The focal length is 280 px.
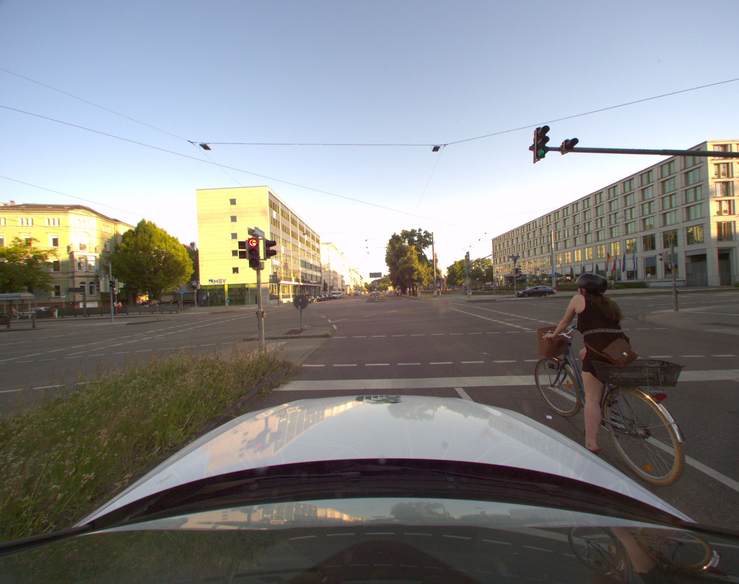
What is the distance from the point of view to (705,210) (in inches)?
1750

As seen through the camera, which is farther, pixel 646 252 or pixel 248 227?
pixel 646 252

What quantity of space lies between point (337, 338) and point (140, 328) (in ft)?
49.0

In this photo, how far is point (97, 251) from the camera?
46.6m

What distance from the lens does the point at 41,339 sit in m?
14.3

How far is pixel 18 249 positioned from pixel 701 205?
102631 millimetres

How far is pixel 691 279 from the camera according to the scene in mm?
47396

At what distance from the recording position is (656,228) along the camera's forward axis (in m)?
52.4

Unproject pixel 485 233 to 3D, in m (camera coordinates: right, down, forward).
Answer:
(8.66, -4.35, 21.62)

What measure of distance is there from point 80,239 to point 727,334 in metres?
70.1

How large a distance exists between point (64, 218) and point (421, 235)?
65409mm

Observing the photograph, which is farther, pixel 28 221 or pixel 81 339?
pixel 28 221

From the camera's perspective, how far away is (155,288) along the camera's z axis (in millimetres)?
48551

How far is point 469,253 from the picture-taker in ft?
141

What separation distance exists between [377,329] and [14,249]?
55.9 meters

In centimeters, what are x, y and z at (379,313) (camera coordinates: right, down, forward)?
(34, 159, 1899)

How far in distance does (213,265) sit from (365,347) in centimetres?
5555

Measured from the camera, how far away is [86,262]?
4458 cm

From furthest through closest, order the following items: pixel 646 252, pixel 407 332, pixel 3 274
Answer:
pixel 646 252, pixel 3 274, pixel 407 332

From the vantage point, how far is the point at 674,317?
40.7 ft

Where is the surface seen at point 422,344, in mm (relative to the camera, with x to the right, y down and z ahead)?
(1393, 1561, 8008)

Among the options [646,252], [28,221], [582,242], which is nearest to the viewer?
[28,221]
